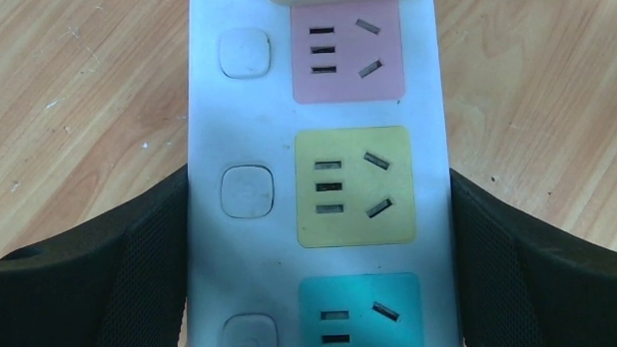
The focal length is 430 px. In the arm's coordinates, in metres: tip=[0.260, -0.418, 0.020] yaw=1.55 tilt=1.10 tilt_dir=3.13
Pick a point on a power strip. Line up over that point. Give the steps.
Power strip: pixel (322, 260)
Spot straight below the gripper: (327, 174)
Offset right in the picture ≈ 0.001 m
Offset up in the picture ≈ -0.026 m
Picture right, in the arm's axes = (cos(yaw), sin(yaw)) = (cos(1.55), sin(1.55)) = (0.021, 1.000)
Picture up, in the arm's axes = (-sin(yaw), cos(yaw)) = (-1.000, 0.021)
Move = offset right × picture right + offset up × picture up = 0.001 × (0.021, 1.000) + (-0.026) × (-1.000, 0.021) = (0.026, 0.000) m
Target = tip + move = (0.260, -0.418) + (0.026, 0.000) = (0.286, -0.418) m
Distance to move = √(0.026² + 0.000²) = 0.026 m
Lined up already (within 0.02 m)? 0.026 ≥ 0.02, so no
